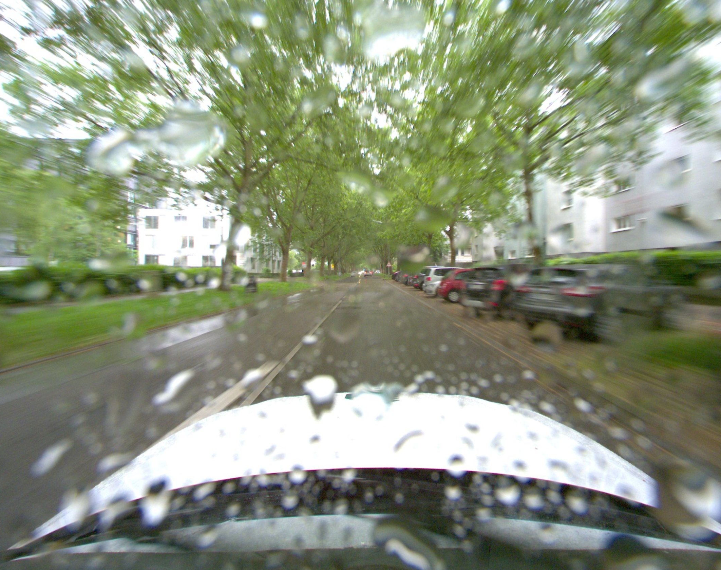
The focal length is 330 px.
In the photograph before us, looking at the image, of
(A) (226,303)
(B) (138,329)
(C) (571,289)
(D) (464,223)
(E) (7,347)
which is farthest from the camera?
(D) (464,223)

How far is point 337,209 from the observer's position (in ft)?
119

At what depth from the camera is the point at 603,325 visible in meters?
6.35

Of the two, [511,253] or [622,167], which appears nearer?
[622,167]

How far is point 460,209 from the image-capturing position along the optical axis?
34455 millimetres

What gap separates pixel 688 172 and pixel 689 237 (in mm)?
3311

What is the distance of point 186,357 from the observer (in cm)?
647

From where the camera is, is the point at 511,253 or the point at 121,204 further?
the point at 511,253

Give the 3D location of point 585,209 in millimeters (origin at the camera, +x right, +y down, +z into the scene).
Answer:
(17265, -5691, 24509)

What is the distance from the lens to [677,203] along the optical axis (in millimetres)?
18597

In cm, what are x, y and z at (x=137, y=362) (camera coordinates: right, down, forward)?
(-411, 140, 625)

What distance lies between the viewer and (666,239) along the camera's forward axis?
19.4 metres

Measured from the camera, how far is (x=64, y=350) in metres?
7.08

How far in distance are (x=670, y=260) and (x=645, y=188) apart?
33.8ft

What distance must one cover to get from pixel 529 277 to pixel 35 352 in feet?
33.8

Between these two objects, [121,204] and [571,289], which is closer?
[571,289]

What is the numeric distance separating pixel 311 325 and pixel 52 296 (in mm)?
13495

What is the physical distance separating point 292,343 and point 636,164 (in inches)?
260

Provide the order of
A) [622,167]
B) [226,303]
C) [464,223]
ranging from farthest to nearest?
[464,223] > [226,303] > [622,167]

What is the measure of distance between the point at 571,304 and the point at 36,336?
1202cm

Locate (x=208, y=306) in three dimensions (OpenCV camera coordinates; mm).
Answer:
(-6439, 876, 14182)

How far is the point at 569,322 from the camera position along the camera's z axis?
20.9 feet

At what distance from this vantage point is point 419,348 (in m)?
6.49
